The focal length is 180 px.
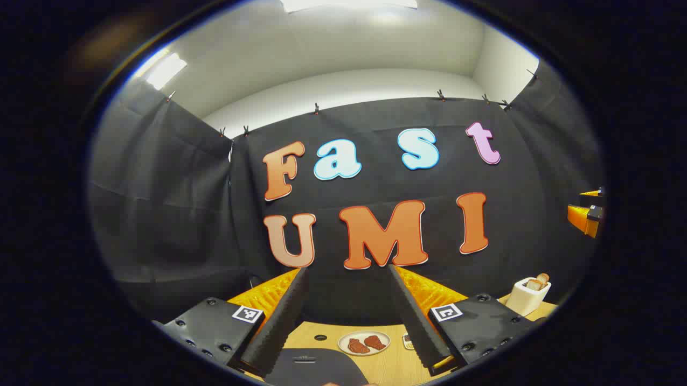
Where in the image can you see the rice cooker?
(311, 367)

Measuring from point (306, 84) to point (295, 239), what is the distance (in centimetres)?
152.1

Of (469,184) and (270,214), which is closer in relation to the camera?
(469,184)

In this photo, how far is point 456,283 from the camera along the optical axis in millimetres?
521

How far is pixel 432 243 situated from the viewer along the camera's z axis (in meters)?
0.604

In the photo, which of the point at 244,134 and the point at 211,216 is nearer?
the point at 211,216

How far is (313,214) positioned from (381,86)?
1.396 metres

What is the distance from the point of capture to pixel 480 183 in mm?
604

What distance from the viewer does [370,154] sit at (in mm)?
802

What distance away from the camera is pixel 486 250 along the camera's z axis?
52.0 centimetres

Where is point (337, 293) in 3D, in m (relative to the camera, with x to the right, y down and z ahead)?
(-0.030, 0.520, 0.665)

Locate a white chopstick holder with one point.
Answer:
[529,294]

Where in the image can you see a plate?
(365,342)

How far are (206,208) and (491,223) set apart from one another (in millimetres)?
1449

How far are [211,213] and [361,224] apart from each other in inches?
33.31

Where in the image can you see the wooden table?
(387, 365)

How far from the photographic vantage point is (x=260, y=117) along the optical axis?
47.19 inches

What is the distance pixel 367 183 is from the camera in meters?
0.762

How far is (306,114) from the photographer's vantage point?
1009mm

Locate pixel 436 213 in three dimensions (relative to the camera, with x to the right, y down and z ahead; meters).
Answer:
(0.382, 0.095, 0.633)
